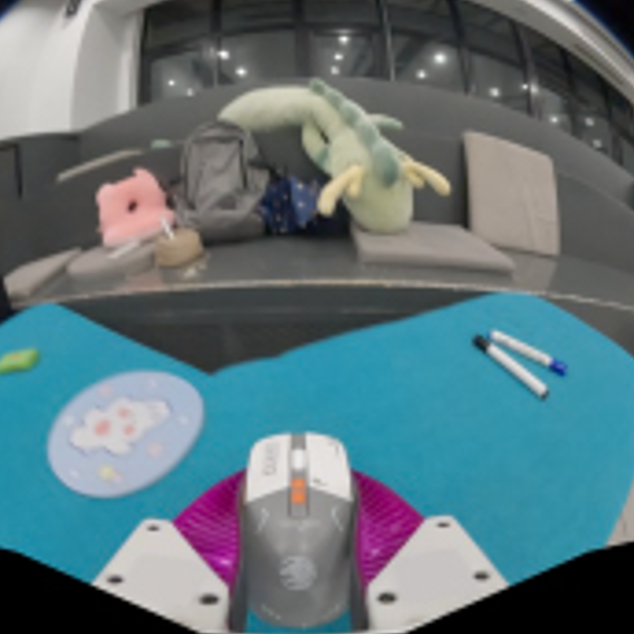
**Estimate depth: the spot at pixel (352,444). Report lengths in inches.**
11.3 inches.

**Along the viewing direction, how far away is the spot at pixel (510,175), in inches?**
40.5 inches.

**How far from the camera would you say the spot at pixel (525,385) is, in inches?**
14.0 inches.

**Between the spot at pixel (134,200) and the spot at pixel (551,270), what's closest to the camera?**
The spot at pixel (551,270).

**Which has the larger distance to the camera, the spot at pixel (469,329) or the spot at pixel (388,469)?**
The spot at pixel (469,329).

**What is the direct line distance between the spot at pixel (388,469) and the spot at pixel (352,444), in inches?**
1.8 inches.

